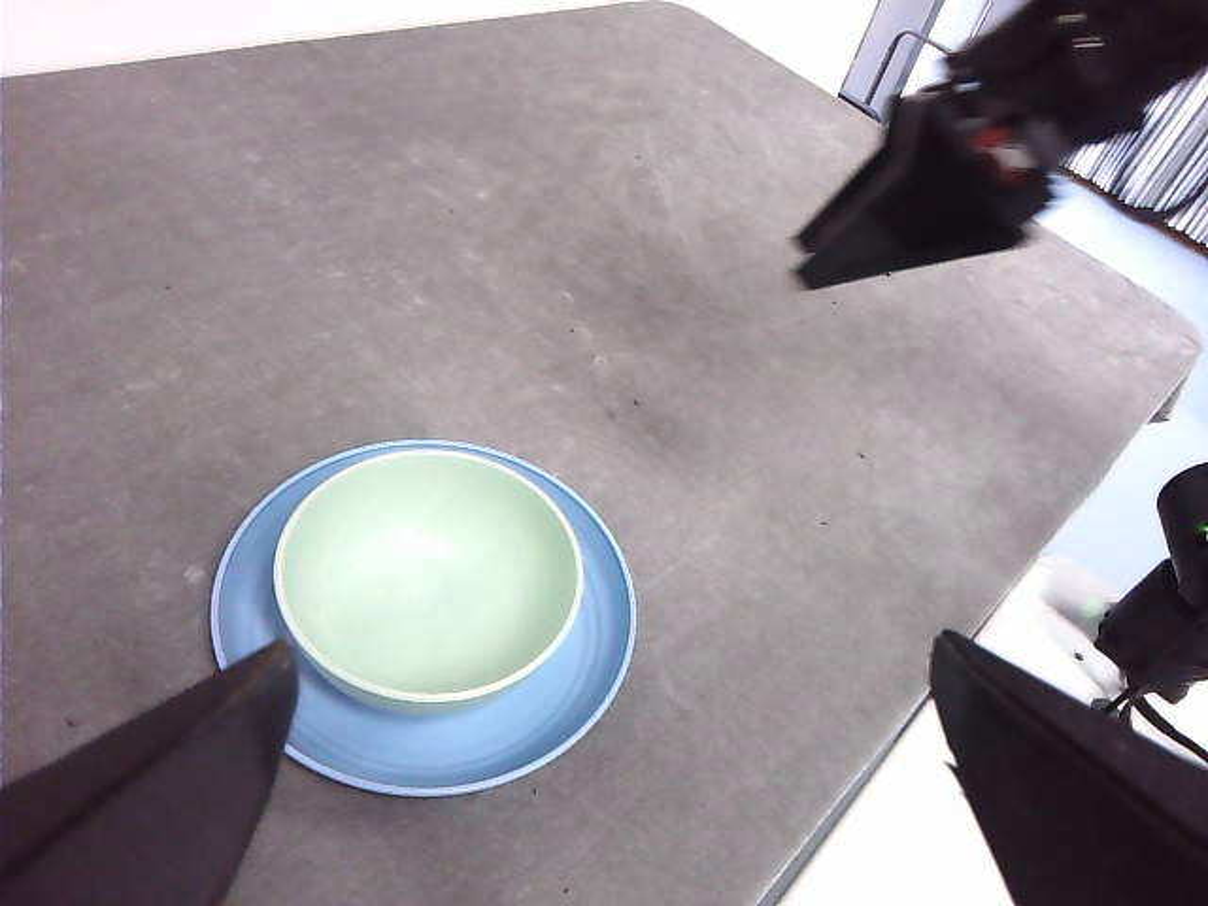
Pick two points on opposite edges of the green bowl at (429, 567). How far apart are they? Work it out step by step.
Real size ≈ 14.4 cm
Edges: (275, 596), (581, 558)
Size in pixels = √((581 - 275)² + (596 - 558)²) = 308 px
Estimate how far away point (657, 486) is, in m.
0.535
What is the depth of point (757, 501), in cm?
54.8
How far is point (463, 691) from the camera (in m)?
0.373
